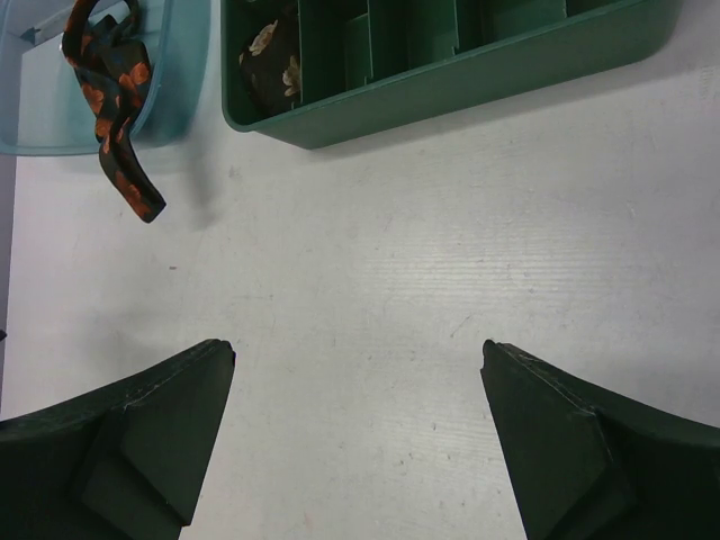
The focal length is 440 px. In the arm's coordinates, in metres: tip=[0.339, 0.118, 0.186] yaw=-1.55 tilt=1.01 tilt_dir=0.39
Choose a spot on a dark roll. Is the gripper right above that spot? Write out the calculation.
Dark roll: pixel (270, 56)
Where the gripper would land: (485, 304)
Gap right in the image ≈ -0.149 m
Gap up in the image ≈ 0.191 m
Image right, in the arm's axes = (cos(yaw), sin(yaw)) = (cos(-1.55), sin(-1.55)) = (0.021, -1.000)
Image up, in the arm's axes = (-sin(yaw), cos(yaw)) = (1.000, 0.021)
Move = gap right × image right + gap up × image up = -0.149 × (0.021, -1.000) + 0.191 × (1.000, 0.021) = (0.188, 0.153) m
Goal = tip + move = (0.339, 0.118) + (0.188, 0.153) = (0.527, 0.271) m
Length of the move = √(0.188² + 0.153²) = 0.242 m
Lined up (within 0.02 m)? 0.242 ≥ 0.02, so no
